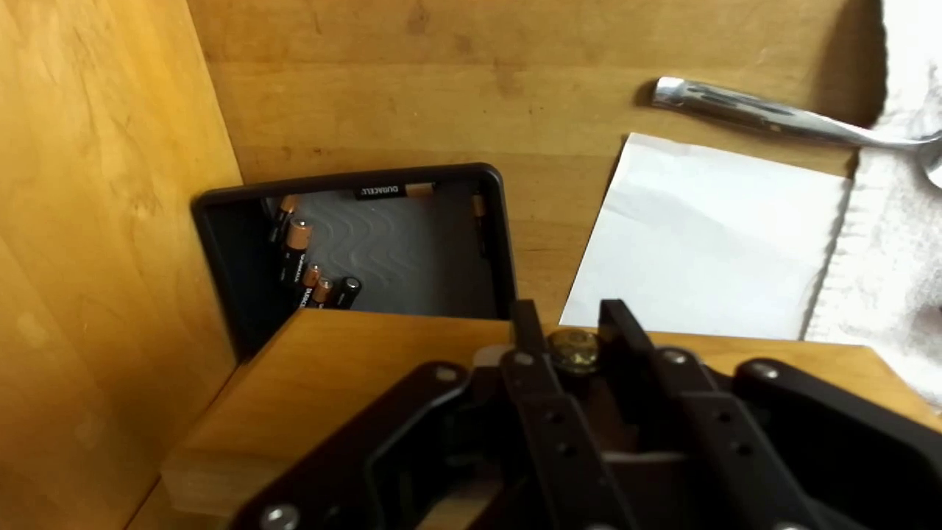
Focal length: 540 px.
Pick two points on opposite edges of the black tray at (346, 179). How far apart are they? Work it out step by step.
True span ≈ 17.5 cm
Opposite edges: (211, 280), (508, 230)
Span in the image = √((508 - 211)² + (280 - 230)²) = 301 px
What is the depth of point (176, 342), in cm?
28.8
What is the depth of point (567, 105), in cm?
29.3
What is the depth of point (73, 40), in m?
0.223
